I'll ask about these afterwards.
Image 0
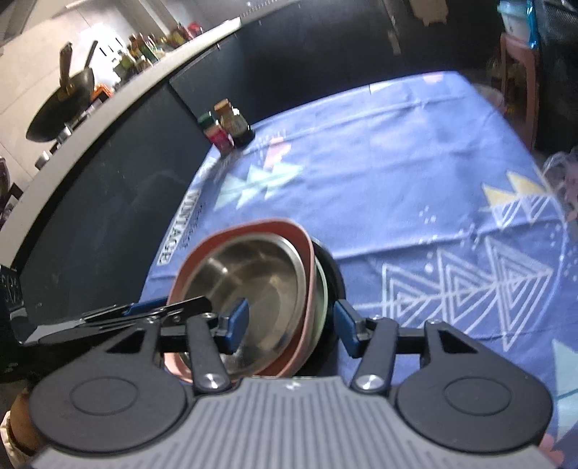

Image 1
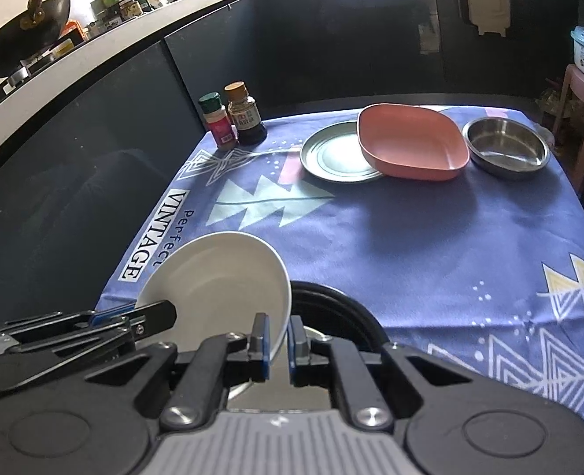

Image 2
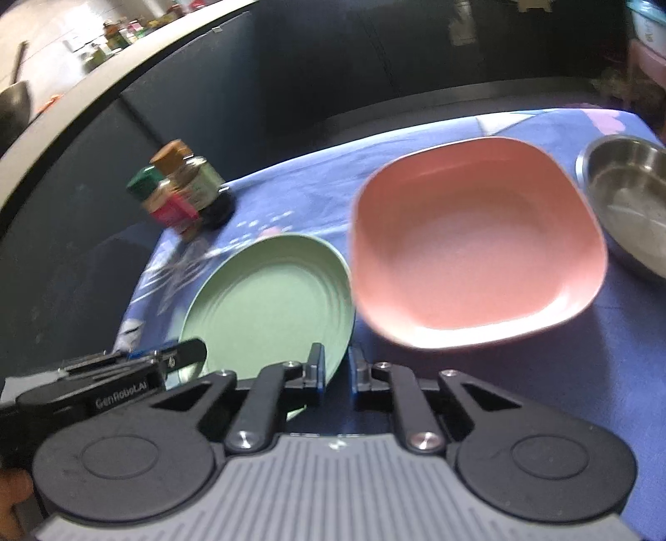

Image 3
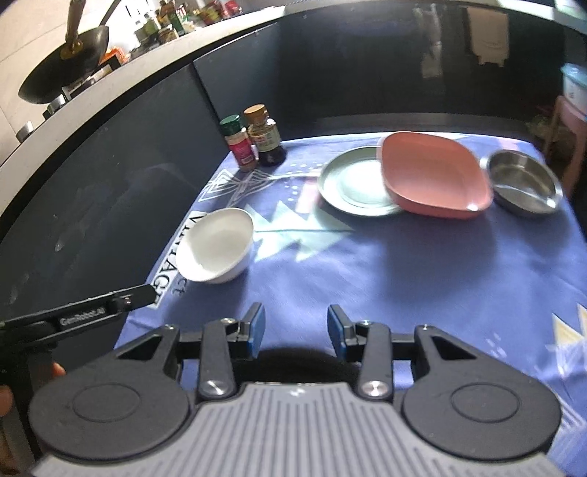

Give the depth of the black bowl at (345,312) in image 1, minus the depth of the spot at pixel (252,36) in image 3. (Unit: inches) -21 inches
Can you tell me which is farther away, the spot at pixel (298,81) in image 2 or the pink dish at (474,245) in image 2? The spot at pixel (298,81) in image 2
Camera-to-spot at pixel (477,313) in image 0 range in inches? 7 inches
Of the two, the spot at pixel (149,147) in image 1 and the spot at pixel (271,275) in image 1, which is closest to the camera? The spot at pixel (271,275) in image 1
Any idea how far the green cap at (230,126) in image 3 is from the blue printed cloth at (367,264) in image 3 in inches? 12 inches
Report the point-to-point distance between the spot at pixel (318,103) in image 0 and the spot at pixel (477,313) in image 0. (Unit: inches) 19 inches
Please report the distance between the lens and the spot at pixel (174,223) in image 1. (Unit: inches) 17 inches
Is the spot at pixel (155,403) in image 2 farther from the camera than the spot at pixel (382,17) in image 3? No
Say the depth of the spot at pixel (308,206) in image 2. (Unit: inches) 11 inches
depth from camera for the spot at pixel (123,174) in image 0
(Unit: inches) 21 inches
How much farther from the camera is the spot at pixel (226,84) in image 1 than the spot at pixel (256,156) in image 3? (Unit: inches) 17 inches
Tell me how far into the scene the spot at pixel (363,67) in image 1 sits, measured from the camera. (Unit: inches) 54 inches
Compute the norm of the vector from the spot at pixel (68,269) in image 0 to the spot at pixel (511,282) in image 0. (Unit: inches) 26 inches
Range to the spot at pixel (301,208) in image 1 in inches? 15 inches
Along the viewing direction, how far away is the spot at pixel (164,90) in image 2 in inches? 19 inches
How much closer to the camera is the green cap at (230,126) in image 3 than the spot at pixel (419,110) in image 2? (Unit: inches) 31 inches
